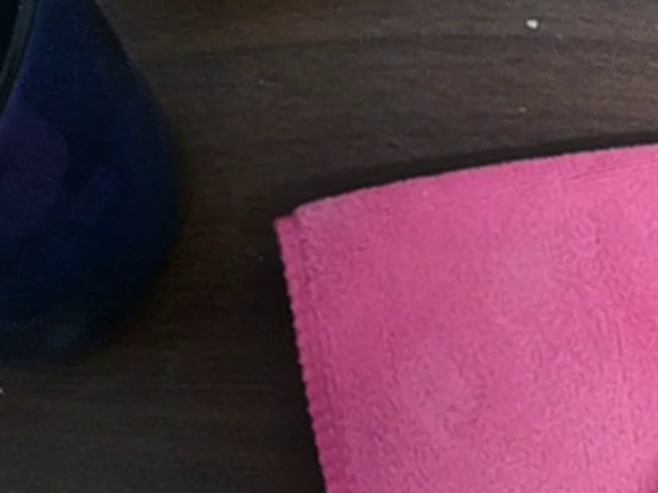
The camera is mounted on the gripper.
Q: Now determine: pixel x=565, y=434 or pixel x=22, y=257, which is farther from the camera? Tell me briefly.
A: It would be pixel x=565, y=434.
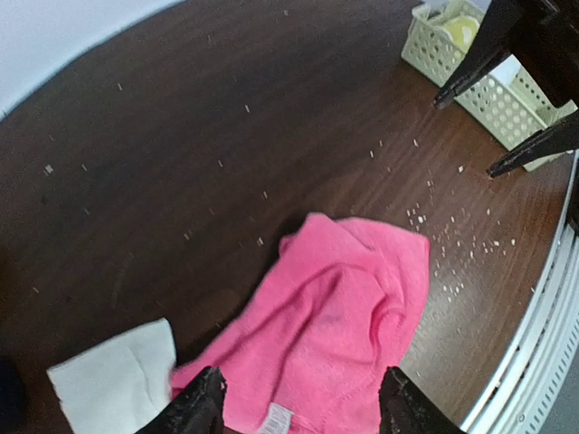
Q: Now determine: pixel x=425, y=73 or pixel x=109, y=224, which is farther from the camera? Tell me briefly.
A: It would be pixel x=425, y=73.
